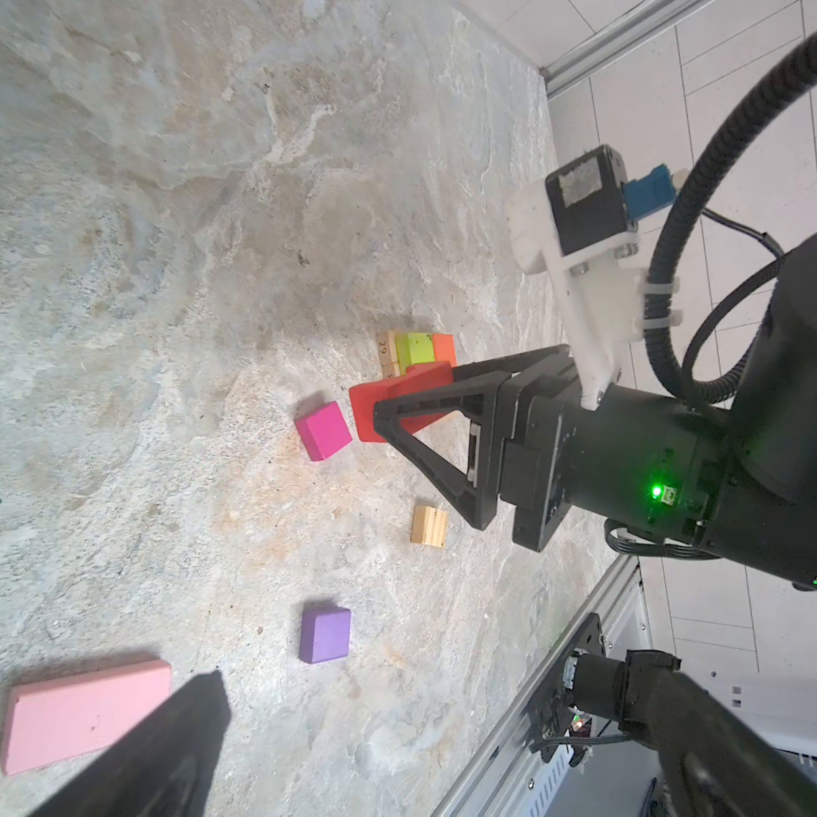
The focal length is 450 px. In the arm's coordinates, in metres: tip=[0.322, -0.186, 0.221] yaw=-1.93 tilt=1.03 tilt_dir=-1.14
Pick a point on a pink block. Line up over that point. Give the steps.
Pink block: pixel (69, 716)
Where the gripper would land: (109, 604)
Gap right in the image ≈ -0.013 m
Gap up in the image ≈ -0.042 m
Image right, in the arm's axes = (cos(yaw), sin(yaw)) = (cos(-1.93), sin(-1.93)) = (-0.352, -0.936)
Image up, in the arm's axes = (-sin(yaw), cos(yaw)) = (0.936, -0.352)
Move = gap right × image right + gap up × image up = -0.013 × (-0.352, -0.936) + (-0.042) × (0.936, -0.352) = (-0.035, 0.027) m
Goal = tip + move = (0.322, -0.186) + (-0.035, 0.027) = (0.287, -0.159) m
Distance to move = √((-0.035)² + 0.027²) = 0.044 m
Already lined up (within 0.02 m)? 0.044 ≥ 0.02, so no
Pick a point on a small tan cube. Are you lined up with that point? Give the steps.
Small tan cube: pixel (428, 517)
Where the gripper would land: (109, 604)
Gap right in the image ≈ 0.222 m
Gap up in the image ≈ 0.042 m
Image right, in the arm's axes = (cos(yaw), sin(yaw)) = (cos(-1.93), sin(-1.93)) = (-0.352, -0.936)
Image up, in the arm's axes = (-sin(yaw), cos(yaw)) = (0.936, -0.352)
Move = gap right × image right + gap up × image up = 0.222 × (-0.352, -0.936) + 0.042 × (0.936, -0.352) = (-0.039, -0.223) m
Goal = tip + move = (0.322, -0.186) + (-0.039, -0.223) = (0.283, -0.409) m
Distance to move = √((-0.039)² + (-0.223)²) = 0.226 m
Lined up (within 0.02 m)? 0.226 ≥ 0.02, so no
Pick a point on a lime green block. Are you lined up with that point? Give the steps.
Lime green block: pixel (414, 344)
Where the gripper would land: (109, 604)
Gap right in the image ≈ 0.182 m
Gap up in the image ≈ 0.172 m
Image right, in the arm's axes = (cos(yaw), sin(yaw)) = (cos(-1.93), sin(-1.93)) = (-0.352, -0.936)
Image up, in the arm's axes = (-sin(yaw), cos(yaw)) = (0.936, -0.352)
Move = gap right × image right + gap up × image up = 0.182 × (-0.352, -0.936) + 0.172 × (0.936, -0.352) = (0.097, -0.231) m
Goal = tip + move = (0.322, -0.186) + (0.097, -0.231) = (0.419, -0.417) m
Distance to move = √(0.097² + (-0.231)²) = 0.251 m
Lined up (within 0.02 m)? 0.251 ≥ 0.02, so no
